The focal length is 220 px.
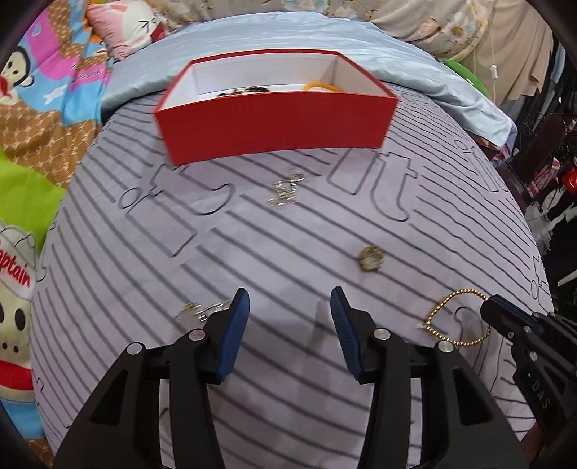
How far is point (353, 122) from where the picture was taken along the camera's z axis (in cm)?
18.8

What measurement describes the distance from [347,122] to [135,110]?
0.352 metres

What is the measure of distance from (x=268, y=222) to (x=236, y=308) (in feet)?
0.278

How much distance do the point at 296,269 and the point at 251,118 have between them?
0.429ft

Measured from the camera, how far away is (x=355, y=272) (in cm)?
15.3

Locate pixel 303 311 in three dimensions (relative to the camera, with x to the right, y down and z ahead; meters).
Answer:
(0.010, 0.051, 0.139)

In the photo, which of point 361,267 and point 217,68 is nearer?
point 361,267

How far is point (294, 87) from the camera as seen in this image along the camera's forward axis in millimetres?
292

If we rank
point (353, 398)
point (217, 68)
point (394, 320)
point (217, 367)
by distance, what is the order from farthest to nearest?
point (217, 68) > point (394, 320) > point (353, 398) > point (217, 367)

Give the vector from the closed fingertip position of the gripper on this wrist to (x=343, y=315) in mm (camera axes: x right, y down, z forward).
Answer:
(25, 2, -36)

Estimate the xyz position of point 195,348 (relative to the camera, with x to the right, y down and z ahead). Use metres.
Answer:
(-0.034, 0.042, 0.068)

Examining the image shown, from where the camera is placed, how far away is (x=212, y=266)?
0.151m

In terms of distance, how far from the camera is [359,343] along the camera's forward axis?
73mm

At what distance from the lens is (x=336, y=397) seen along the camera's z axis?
11.0cm

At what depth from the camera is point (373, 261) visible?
0.153 meters

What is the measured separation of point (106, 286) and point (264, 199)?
0.156 meters

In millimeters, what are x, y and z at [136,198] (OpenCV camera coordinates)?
(-148, -35, 177)

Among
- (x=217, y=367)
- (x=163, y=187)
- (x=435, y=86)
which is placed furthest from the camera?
(x=435, y=86)

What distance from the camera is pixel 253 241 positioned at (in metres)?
0.162

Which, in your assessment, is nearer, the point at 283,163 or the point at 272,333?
the point at 272,333

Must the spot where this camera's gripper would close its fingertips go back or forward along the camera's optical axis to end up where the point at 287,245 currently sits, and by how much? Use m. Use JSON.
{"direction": "forward", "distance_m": 0.031}

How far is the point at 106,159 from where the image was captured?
0.207 meters

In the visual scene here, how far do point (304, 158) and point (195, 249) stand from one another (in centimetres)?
13.0

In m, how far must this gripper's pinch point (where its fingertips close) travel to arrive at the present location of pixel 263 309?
0.023

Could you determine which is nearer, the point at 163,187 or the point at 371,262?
the point at 371,262

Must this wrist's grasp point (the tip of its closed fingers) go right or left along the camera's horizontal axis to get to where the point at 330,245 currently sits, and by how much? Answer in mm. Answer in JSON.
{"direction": "right", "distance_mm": 32}
